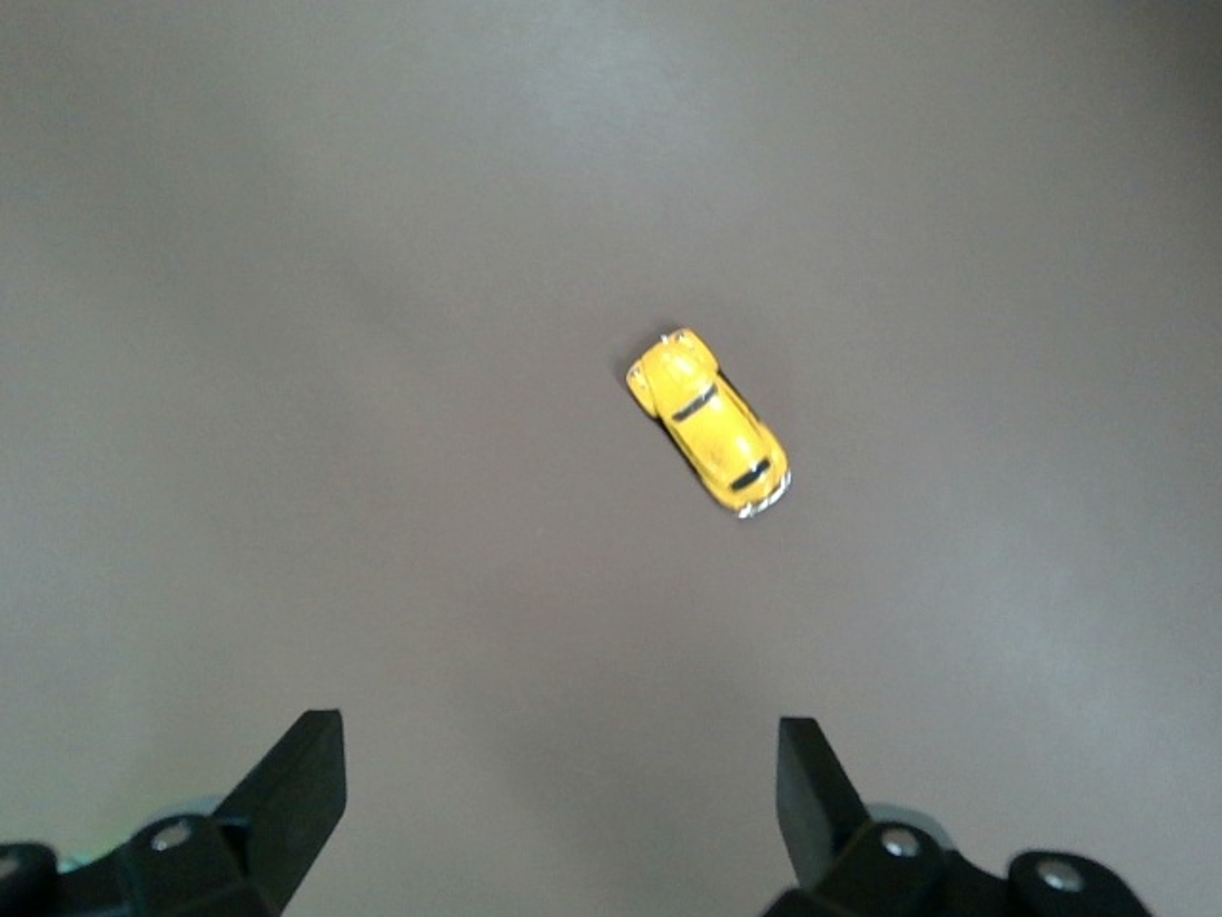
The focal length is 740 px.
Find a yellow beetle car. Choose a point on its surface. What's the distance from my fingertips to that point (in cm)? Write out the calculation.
Where the fingertips would meet: pixel (567, 730), depth ~ 16.4 cm
Yellow beetle car: pixel (676, 383), depth ~ 38.9 cm
Forward = object depth - fingertip depth = 38.9 - 16.4 = 22.5 cm
Right of the fingertips ~ 4.3 cm
Down from the fingertips ~ -10.1 cm
Straight-line distance = sqrt(forward**2 + right**2 + down**2) = sqrt(22.5**2 + 4.3**2 + (-10.1)**2) = 25.0 cm
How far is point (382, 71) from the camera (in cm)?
40.4
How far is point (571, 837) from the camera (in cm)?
46.7
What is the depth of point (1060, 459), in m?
0.42
